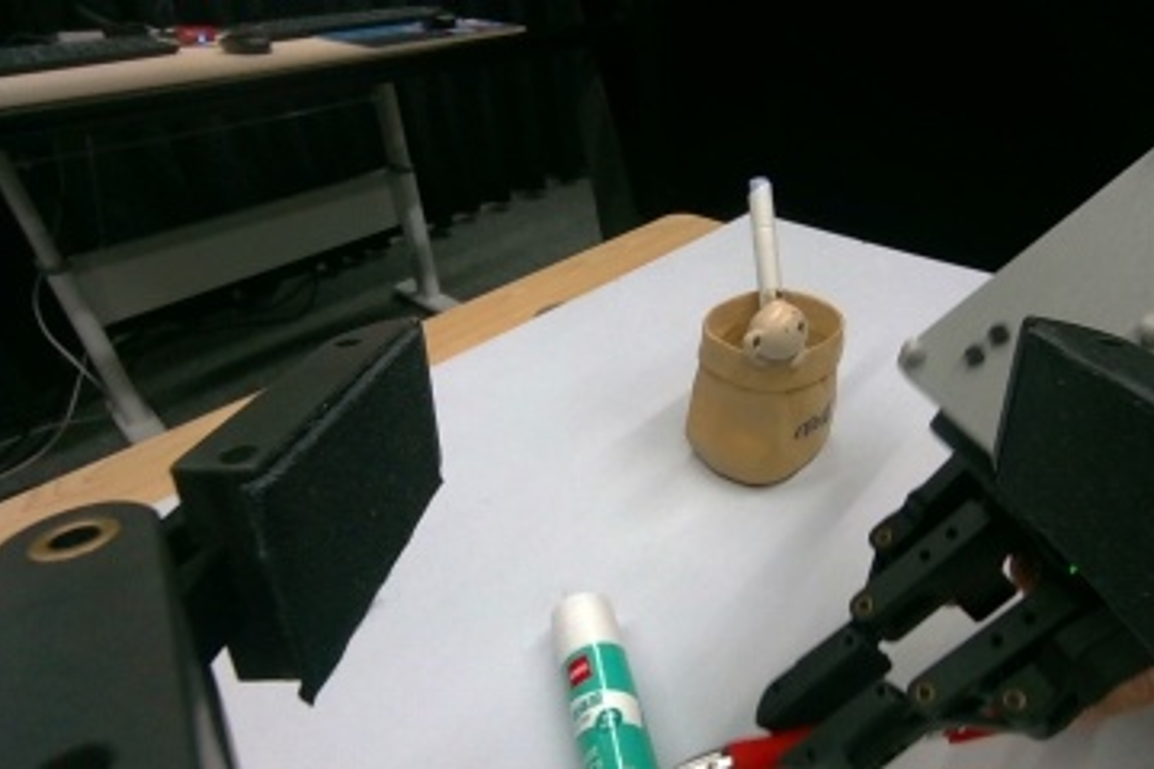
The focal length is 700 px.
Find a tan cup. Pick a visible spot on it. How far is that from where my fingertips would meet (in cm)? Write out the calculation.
Where the fingertips would meet: pixel (699, 355), depth ≈ 10.8 cm
Tan cup: pixel (761, 405), depth ≈ 34.2 cm
Ahead = object depth - fingertip depth = 34.2 - 10.8 = 23.4 cm
Right of the fingertips ≈ 4.0 cm
Down from the fingertips ≈ 1.4 cm
Straight-line distance = √(ahead² + right² + down²) = √(23.4² + 4.0² + 1.4²) = 23.8 cm
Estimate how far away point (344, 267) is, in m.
2.27
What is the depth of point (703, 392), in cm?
36.2
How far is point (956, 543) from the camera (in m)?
0.20
